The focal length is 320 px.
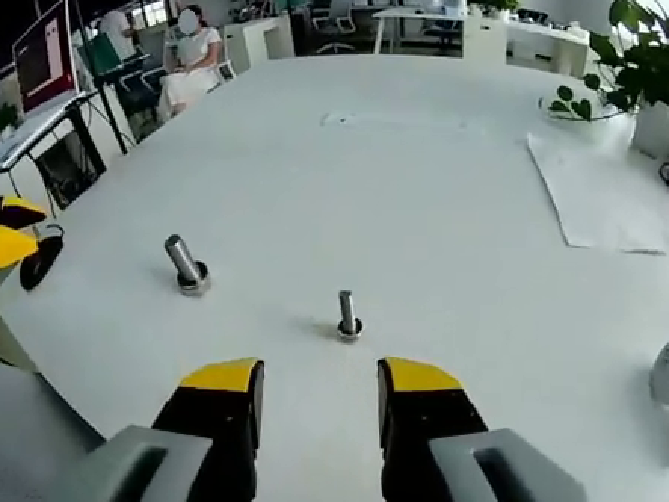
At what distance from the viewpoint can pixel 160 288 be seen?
31.8cm

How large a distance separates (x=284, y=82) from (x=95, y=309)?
754 millimetres

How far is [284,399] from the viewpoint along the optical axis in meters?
0.23

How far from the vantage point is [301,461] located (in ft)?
0.64

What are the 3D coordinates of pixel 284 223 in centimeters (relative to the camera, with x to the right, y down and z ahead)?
(-5.9, -3.3, 37.4)

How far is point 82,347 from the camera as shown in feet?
0.86

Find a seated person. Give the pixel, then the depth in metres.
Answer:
(188, 58), 2.139 metres

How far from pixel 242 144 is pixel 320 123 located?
0.15m

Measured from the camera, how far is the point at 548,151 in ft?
1.43

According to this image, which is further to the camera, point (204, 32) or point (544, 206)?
point (204, 32)

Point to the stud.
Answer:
[184, 263]

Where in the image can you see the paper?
(603, 194)

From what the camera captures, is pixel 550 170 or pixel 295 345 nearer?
pixel 295 345

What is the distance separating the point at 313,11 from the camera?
4.19 m

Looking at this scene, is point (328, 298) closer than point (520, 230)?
Yes

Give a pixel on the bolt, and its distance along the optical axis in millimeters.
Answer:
[348, 313], 235 millimeters

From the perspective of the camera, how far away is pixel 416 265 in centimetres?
31.1

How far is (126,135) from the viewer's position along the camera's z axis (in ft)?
7.65

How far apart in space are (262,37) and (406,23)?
88.20 inches

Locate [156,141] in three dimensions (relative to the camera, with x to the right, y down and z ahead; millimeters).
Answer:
(-411, -249, 625)

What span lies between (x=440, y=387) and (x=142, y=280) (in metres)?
0.35
